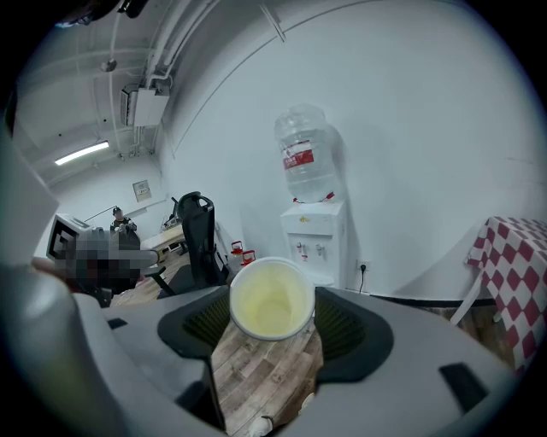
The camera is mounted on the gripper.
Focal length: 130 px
Query: how far away is point (307, 169) from the camera in this shot
(Unit: m) Format: JSON
Result: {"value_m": 0.544}
Query: Estimate how far from the lens the yellow paper cup at (271, 299) is. (Unit: m) Format: JSON
Result: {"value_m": 0.104}
Query: Is point (230, 128) in front of point (267, 110), as seen from the camera? Format: JSON
Result: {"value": false}
Query: Which of point (204, 119) and point (238, 102) is at the front, depth-wise? Format: JSON
Result: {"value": "point (238, 102)"}
Query: I'd like the distance from the camera to point (244, 224). (Unit: m) Format: JSON
Result: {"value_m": 1.377}
Query: What's the camera depth reading for point (195, 153), in m? Format: JSON
Result: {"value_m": 1.527}
Query: Kindly provide the distance between point (195, 153) and the yellow paper cup at (271, 299). (Unit: m) Format: JSON
Result: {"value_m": 2.065}
